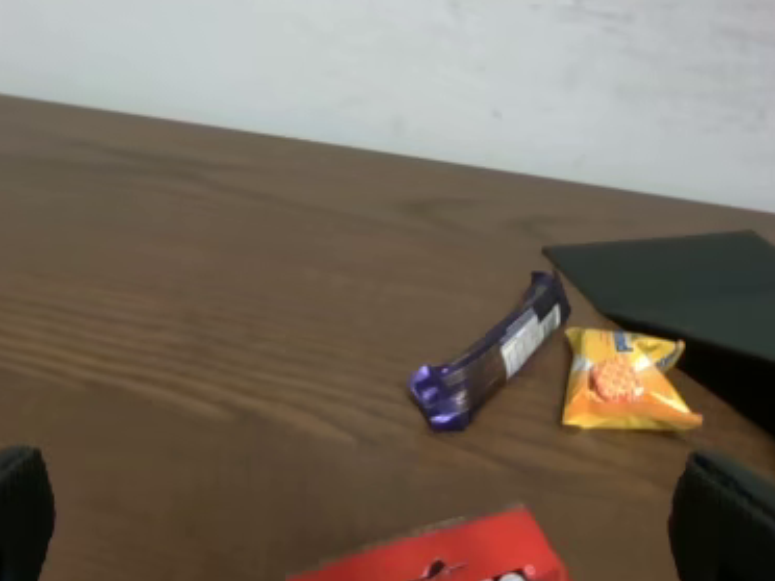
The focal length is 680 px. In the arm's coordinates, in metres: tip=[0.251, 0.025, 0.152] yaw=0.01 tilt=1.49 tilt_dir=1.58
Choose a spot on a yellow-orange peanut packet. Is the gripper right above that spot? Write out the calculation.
Yellow-orange peanut packet: at (623, 394)
Where the gripper would land: below the picture
Gap right in the picture ≈ 0.147 m
Gap up in the picture ≈ 0.186 m
Picture right, in the arm's axes = (cos(yaw), sin(yaw)) = (cos(0.01), sin(0.01)) = (1.000, 0.010)
Picture up, in the arm's axes = (-sin(yaw), cos(yaw)) = (-0.010, 1.000)
Move = gap right × picture right + gap up × picture up = 0.147 × (1.000, 0.010) + 0.186 × (-0.010, 1.000) = (0.145, 0.187) m
Target = tip + move = (0.251, 0.025) + (0.145, 0.187) = (0.396, 0.212) m
Length of the move = √(0.145² + 0.187²) = 0.237 m
Lined up (within 0.02 m)? 0.237 ≥ 0.02, so no
